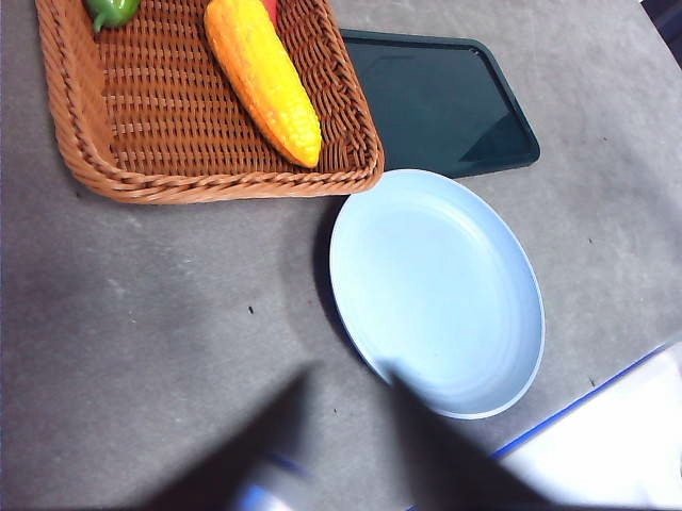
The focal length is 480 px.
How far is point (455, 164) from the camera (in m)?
0.470
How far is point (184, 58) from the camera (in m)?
0.358
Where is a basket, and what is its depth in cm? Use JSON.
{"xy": [214, 184], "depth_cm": 26.8}
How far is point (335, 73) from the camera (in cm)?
36.0
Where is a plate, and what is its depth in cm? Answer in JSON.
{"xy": [434, 291], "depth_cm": 39.9}
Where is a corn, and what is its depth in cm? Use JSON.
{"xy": [263, 78], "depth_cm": 33.1}
